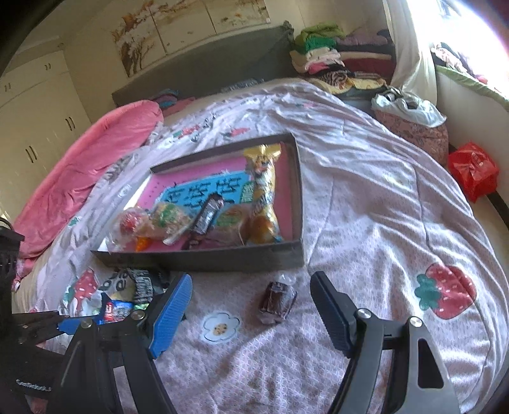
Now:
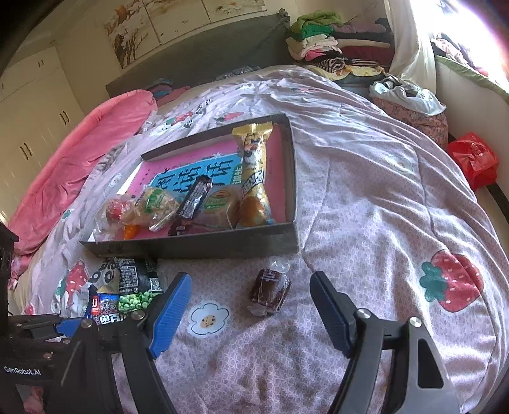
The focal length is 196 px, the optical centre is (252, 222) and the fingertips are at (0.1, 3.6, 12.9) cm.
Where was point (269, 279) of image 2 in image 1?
[277, 290]
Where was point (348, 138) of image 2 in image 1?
[350, 157]
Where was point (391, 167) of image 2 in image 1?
[390, 186]
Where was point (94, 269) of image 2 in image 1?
[104, 278]
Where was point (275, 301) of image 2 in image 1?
[283, 311]
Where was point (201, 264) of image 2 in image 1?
[214, 277]
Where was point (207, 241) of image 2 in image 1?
[218, 255]
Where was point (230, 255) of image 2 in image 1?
[240, 269]
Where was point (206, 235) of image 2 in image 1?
[219, 250]
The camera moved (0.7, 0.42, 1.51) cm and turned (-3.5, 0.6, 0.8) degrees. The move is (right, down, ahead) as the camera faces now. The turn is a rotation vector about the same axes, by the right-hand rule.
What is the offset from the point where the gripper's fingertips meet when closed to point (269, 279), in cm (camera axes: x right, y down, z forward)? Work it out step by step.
In image 1: (277, 290)
Lens distortion: small
Without the rotation = (277, 290) rotated by (3.5, -0.6, -0.8) degrees = (275, 276)
Shift in x = 275 - 269 = 6 px, too small to triangulate
Estimated depth ≈ 13.7 cm
Right of the camera = (x - centre x) · depth / focal length = (269 - 252) · 13.7 / 196 = 1.2 cm
Down from the camera = (y - centre y) · depth / focal length = (279 - 222) · 13.7 / 196 = 4.0 cm
From the fingertips = (right, down, depth) - fingertips = (1.2, 4.0, 13.7) - (0.1, 3.6, 12.9) = (1.1, 0.4, 0.8) cm
Is that point where the fingertips would close? maybe
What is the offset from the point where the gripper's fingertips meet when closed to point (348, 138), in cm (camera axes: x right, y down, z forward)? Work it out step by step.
In image 1: (350, 157)
Lens distortion: too large to triangulate
Estimated depth ≈ 22.4 cm
Right of the camera ≈ 13.0 cm
Down from the camera ≈ -11.4 cm
From the fingertips = (right, down, depth) - fingertips = (13.0, -11.4, 22.4) - (0.1, 3.6, 12.9) = (12.9, -15.0, 9.5) cm
Is that point where the fingertips would close? no
